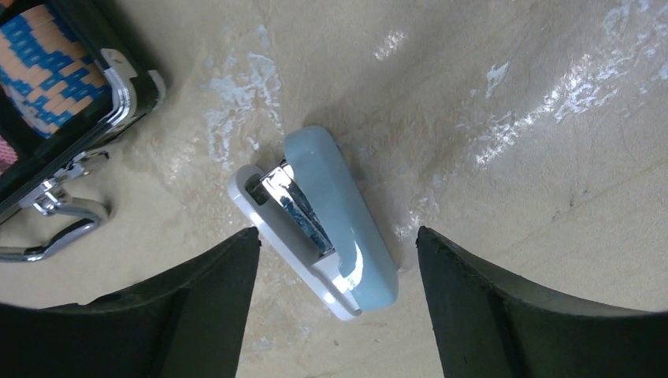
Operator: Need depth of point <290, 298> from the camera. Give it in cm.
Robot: 23.1 cm
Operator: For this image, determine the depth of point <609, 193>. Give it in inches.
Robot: 6.3 in
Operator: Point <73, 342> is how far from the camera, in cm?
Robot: 4.9 cm
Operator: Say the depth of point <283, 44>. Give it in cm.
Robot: 16.0 cm
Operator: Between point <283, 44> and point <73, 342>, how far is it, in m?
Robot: 0.144 m
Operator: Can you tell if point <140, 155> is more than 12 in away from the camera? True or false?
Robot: False
